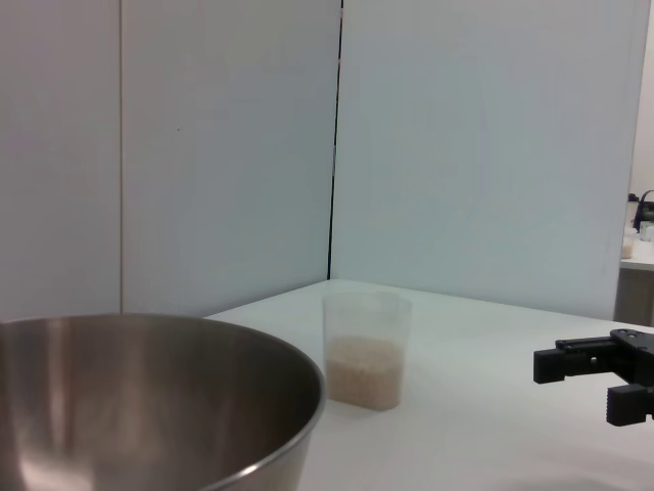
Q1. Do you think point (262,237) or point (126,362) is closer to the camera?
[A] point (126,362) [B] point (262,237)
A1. A

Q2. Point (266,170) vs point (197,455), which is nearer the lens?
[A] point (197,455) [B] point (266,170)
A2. A

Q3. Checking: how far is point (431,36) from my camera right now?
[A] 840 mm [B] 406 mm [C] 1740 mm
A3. A

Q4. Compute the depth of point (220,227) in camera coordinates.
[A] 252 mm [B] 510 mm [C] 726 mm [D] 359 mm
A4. C

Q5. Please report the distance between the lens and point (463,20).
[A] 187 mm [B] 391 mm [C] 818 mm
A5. C

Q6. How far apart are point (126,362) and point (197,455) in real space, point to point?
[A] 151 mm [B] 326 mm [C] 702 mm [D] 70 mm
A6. D

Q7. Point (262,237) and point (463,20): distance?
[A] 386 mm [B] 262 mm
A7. A

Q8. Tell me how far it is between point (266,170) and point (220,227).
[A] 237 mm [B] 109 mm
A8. B

